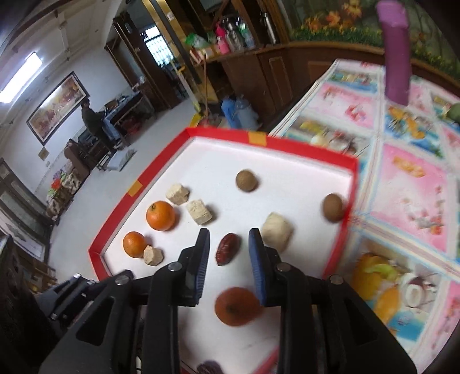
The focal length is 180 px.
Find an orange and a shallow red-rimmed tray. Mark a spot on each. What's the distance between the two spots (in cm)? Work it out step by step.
Orange: at (160, 216), depth ≈ 18.3 cm
Shallow red-rimmed tray: at (296, 174), depth ≈ 18.7 cm
Gap across the image ≈ 15.7 cm
Depth gap = 18.7 − 18.3 = 0.4 cm
Straight-line distance = √(gap across the image² + depth gap²) = √(15.7² + 0.4²) = 15.7 cm
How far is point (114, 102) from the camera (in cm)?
310.2
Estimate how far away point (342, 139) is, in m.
0.205
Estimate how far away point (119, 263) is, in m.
0.196
